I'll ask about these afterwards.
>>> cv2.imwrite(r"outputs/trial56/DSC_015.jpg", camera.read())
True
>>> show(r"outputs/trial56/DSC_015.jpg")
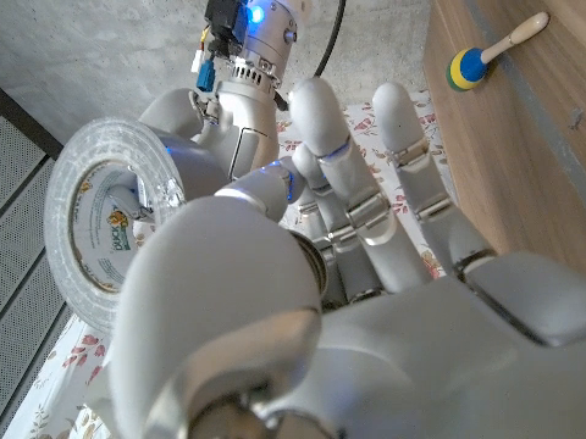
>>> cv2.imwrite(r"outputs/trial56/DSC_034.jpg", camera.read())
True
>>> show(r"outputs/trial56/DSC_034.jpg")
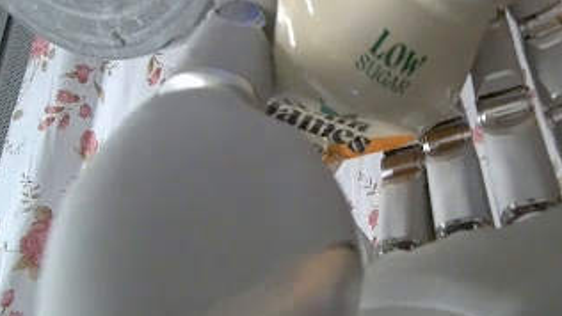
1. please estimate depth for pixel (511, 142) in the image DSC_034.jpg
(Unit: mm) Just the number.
98
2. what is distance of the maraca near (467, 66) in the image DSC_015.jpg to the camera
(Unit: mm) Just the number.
406
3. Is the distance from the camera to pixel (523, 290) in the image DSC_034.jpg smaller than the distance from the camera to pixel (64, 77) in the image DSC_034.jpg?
Yes.
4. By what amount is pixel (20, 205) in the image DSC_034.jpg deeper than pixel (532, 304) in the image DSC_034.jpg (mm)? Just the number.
577
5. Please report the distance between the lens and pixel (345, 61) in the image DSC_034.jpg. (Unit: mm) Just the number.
90
